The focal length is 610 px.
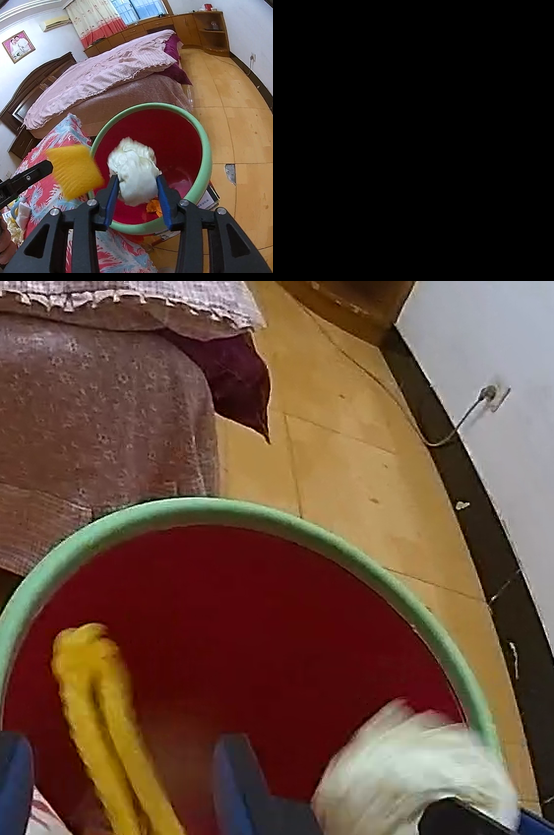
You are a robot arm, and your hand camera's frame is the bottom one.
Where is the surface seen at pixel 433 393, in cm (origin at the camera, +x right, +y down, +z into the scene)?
(52.3, -52.7, 187.1)

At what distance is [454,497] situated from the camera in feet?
5.339

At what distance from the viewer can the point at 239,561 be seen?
33.2cm

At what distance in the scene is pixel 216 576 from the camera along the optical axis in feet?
1.095

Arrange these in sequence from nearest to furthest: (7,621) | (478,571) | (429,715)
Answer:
(7,621) < (429,715) < (478,571)

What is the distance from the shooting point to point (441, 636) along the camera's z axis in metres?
0.314

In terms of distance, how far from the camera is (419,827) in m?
0.175

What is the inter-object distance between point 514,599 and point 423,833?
123.5cm

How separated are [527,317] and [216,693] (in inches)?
58.45

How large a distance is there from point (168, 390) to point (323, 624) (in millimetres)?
368

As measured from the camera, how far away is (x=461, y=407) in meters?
1.711

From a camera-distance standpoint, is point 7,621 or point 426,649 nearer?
point 7,621

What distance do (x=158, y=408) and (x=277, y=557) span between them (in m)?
0.350

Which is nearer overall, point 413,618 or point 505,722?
point 413,618

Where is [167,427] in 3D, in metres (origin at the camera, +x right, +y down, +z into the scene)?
(-0.115, -0.141, 0.638)

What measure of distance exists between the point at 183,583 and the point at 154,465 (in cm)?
35.7

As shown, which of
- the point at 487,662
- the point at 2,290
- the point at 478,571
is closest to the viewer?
the point at 2,290

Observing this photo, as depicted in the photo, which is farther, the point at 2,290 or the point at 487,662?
the point at 487,662

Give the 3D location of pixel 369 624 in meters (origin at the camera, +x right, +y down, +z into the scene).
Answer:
(0.053, 0.036, 0.340)

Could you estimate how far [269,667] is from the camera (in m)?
0.385

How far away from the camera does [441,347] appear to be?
186.9 centimetres

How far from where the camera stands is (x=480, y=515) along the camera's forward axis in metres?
1.509

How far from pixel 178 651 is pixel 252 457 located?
3.408 ft
